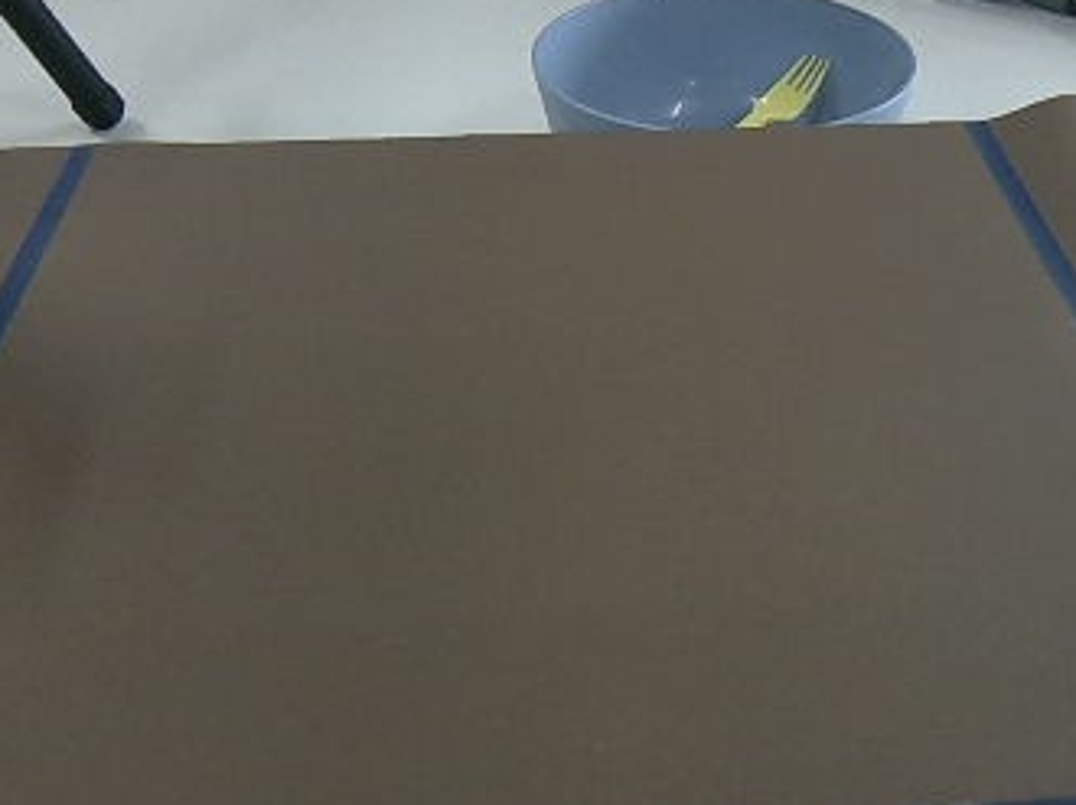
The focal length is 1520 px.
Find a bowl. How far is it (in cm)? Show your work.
Position in the image: (660, 60)
Opposite edges: (533, 57), (914, 57)
Size in the image = 914 - 533 = 381 px
Physical size ~ 19.6 cm
Distance = focal length * physical size / size in the image = 1520 * 19.6 / 381 = 78.2 cm
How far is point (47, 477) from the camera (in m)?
0.477
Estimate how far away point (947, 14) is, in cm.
107.2
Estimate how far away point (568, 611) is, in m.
0.434
